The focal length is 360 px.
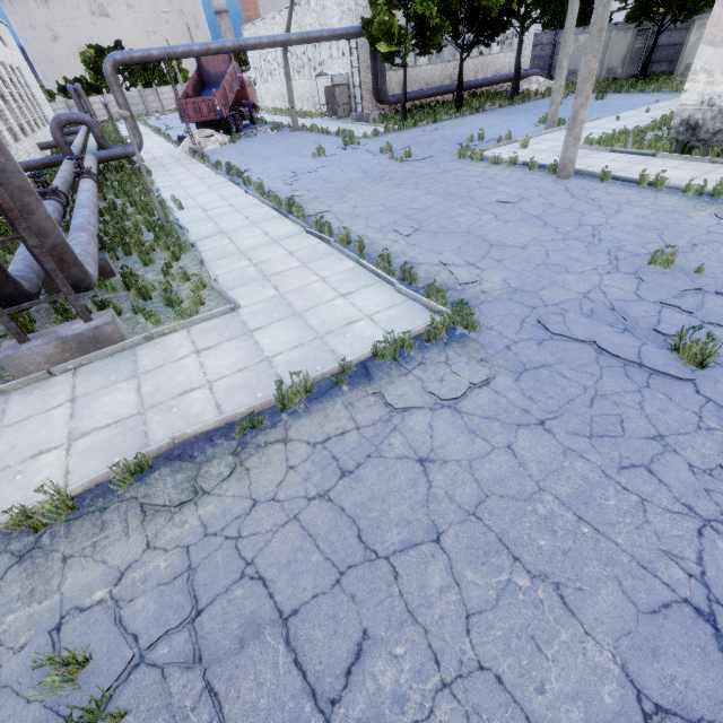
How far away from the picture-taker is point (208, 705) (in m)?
2.79

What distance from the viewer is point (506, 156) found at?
48.7 feet

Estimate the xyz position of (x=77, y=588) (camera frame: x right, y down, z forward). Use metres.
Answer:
(-2.83, 2.26, 3.60)

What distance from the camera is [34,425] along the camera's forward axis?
550 centimetres

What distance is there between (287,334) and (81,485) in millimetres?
3619

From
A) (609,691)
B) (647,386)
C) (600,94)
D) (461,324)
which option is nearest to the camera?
(609,691)

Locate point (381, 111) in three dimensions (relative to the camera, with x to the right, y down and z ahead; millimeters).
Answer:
(1521, -19251, 27812)

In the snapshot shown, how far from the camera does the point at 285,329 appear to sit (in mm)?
6773

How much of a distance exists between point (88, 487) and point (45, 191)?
12.7 m

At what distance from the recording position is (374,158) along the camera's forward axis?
1723 cm

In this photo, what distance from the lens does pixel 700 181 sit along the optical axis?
10.1m

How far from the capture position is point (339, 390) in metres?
5.36

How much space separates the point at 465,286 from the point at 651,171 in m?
9.40

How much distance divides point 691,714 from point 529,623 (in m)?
1.06

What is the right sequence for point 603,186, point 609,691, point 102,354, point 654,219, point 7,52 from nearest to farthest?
point 609,691
point 102,354
point 654,219
point 603,186
point 7,52

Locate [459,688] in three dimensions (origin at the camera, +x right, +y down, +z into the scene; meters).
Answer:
(0.74, 2.48, 2.74)

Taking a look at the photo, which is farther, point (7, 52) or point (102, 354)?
point (7, 52)

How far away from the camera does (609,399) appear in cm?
468

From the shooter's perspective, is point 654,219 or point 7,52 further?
point 7,52

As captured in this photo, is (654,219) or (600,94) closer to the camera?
(654,219)

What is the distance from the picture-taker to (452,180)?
13078 millimetres

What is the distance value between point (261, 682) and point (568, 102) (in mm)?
32451

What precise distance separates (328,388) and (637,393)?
13.6 feet
